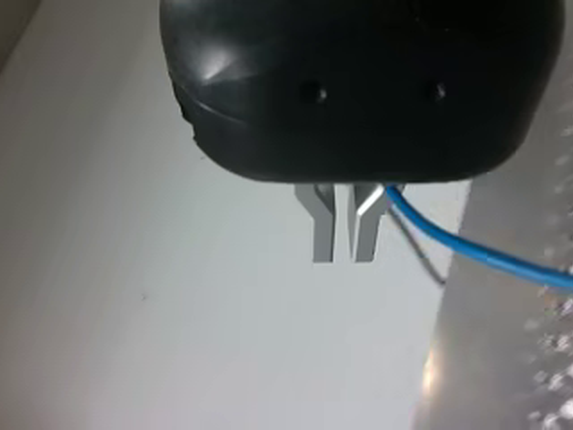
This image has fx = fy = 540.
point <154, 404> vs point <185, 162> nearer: point <154, 404>
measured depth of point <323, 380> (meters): 1.05
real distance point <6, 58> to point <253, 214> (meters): 1.55
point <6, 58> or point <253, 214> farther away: point <6, 58>
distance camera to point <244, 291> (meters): 1.22
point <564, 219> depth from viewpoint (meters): 0.30
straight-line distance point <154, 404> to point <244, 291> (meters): 0.32
